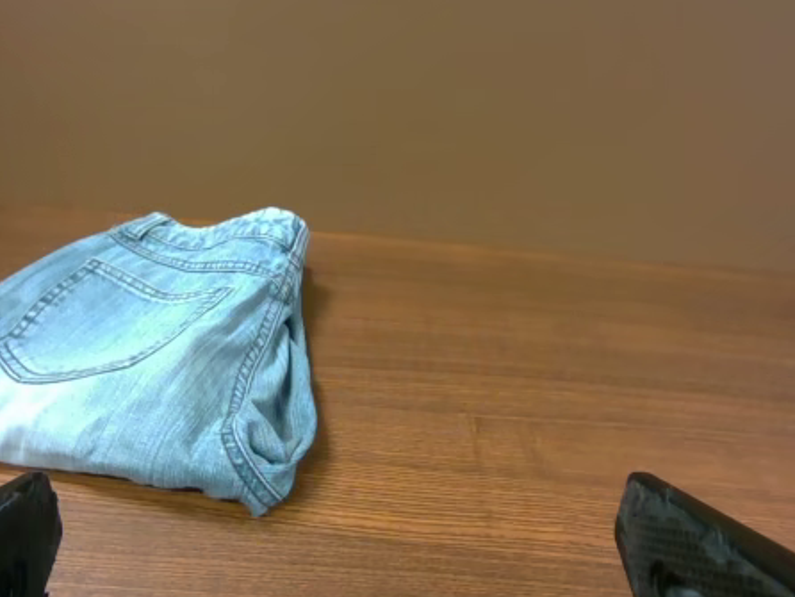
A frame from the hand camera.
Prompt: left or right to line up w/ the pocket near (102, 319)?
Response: Left.

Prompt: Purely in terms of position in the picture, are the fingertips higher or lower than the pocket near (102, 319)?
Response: Lower.

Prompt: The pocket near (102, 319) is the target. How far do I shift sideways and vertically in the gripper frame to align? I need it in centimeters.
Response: 16.5 cm left and 11.6 cm down.

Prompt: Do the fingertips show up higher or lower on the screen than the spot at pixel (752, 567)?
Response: Higher.

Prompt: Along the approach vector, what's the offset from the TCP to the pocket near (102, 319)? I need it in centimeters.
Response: ~27.7 cm.

